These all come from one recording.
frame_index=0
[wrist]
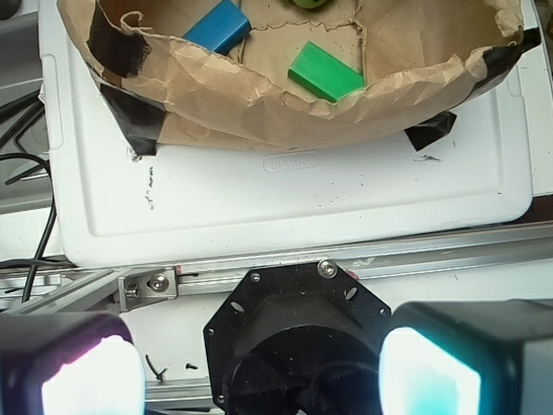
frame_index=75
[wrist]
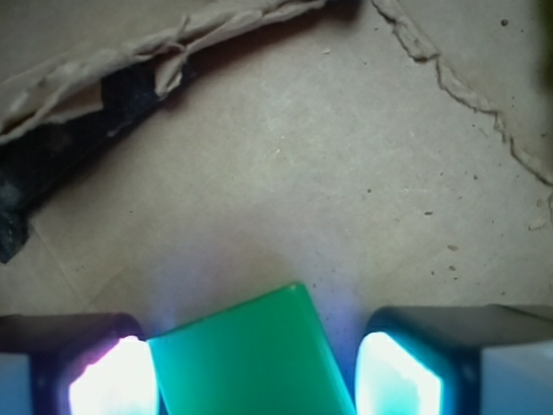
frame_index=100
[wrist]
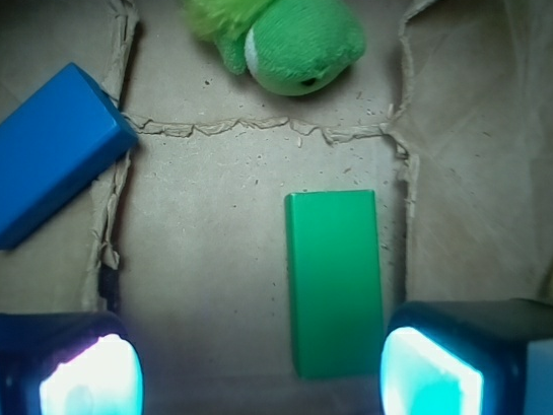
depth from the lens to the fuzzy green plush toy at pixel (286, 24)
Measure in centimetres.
Close to 10.0 cm.
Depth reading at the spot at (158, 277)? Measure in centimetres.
Depth: 12.4 cm.
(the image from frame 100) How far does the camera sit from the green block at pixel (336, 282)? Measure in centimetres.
It's roughly 11.6 cm from the lens.
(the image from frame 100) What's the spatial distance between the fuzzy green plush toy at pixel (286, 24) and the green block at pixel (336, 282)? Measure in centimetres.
approx 8.4 cm
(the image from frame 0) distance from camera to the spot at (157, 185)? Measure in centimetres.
That's 28.3 cm.
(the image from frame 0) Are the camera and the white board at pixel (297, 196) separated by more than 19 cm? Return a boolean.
true
